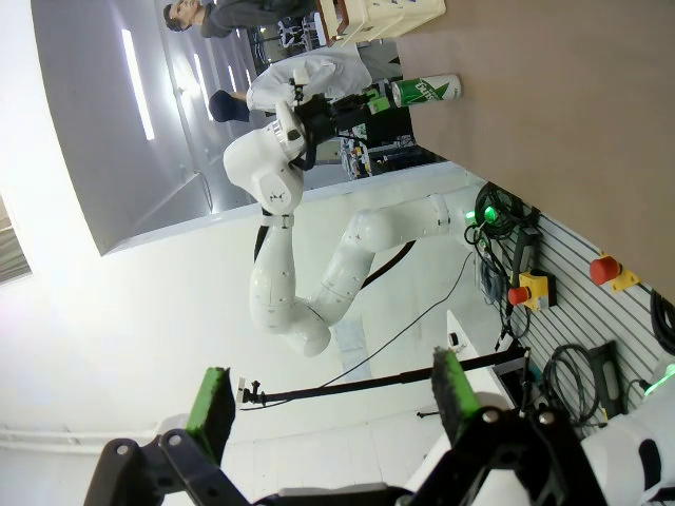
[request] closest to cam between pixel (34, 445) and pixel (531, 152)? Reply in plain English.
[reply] When pixel (34, 445) and pixel (531, 152) are compared by distance to the camera, the closer is pixel (531, 152).
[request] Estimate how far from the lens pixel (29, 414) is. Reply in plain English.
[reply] In camera coordinates, pixel (29, 414) has a depth of 2.57 m.
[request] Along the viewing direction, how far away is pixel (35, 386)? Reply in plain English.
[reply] The camera is separated from pixel (35, 386) by 2.41 m.
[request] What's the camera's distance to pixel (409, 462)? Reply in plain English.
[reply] The camera sees pixel (409, 462) at a depth of 2.40 m.
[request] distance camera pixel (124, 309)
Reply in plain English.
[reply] The depth of pixel (124, 309) is 2.13 m.
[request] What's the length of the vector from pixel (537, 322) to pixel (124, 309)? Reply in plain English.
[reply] The real-world distance between pixel (537, 322) and pixel (124, 309) is approximately 2.26 m.
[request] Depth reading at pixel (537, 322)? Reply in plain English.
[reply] Pixel (537, 322) lies at roughly 0.87 m from the camera.
